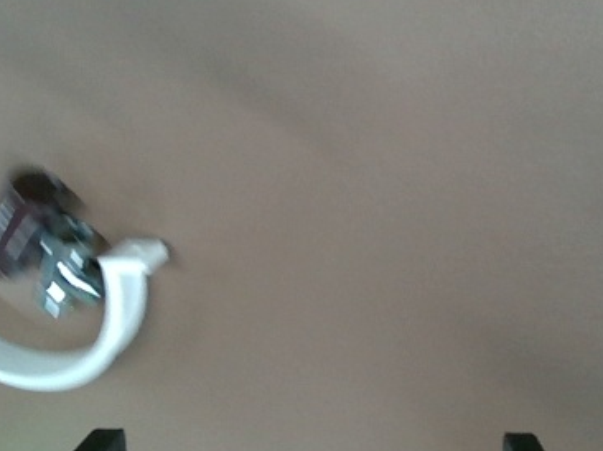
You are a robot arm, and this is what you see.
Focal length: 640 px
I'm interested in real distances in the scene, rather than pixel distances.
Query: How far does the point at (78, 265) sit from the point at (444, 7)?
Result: ~24.0 cm
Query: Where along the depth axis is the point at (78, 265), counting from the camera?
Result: ~36.8 cm
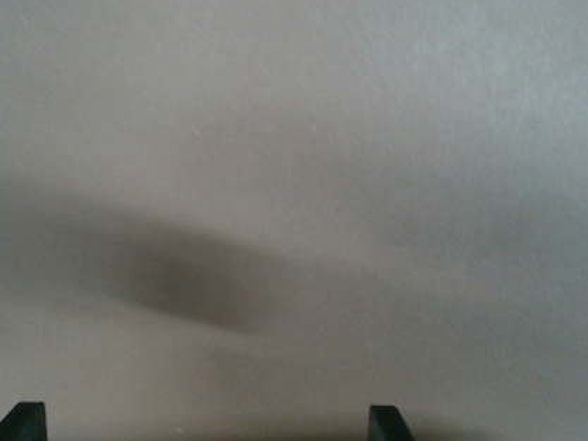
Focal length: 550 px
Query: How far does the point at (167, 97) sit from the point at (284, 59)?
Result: ~4.0 cm
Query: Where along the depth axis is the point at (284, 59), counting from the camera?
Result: ~17.9 cm
